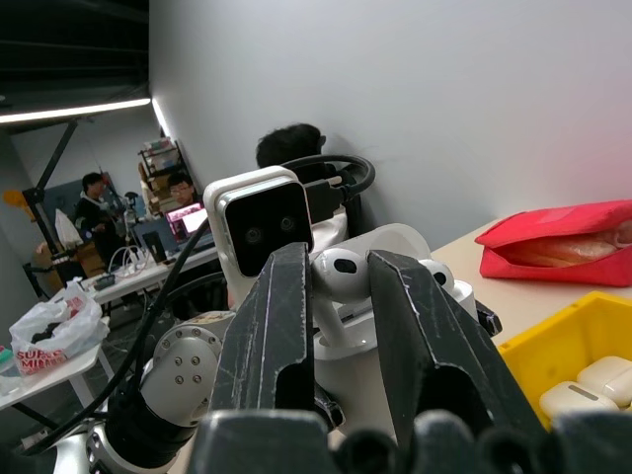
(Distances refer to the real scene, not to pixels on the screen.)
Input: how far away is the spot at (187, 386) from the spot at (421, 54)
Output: 35.7in
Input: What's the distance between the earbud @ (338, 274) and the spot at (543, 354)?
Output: 12.3in
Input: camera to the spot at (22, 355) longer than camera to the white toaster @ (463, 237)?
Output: not in view
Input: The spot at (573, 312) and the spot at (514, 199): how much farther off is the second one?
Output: 19.3in
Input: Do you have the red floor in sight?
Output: no
